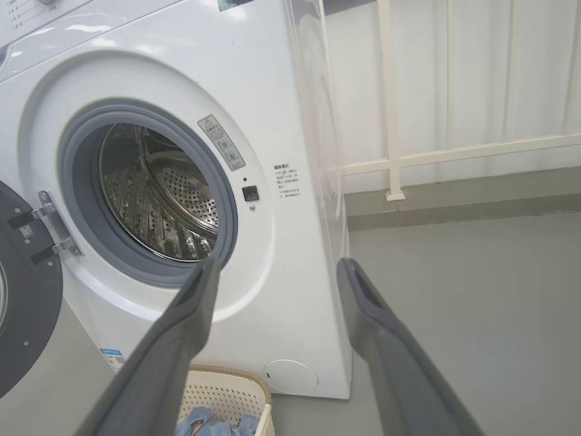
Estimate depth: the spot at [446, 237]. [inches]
approx. 43 in
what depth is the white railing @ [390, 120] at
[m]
approx. 1.22 m
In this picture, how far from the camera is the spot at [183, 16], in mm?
approx. 354 mm
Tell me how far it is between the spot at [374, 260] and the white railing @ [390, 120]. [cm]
approx. 56 cm
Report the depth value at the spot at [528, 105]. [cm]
approx. 112 cm
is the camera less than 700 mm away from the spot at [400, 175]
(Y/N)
N
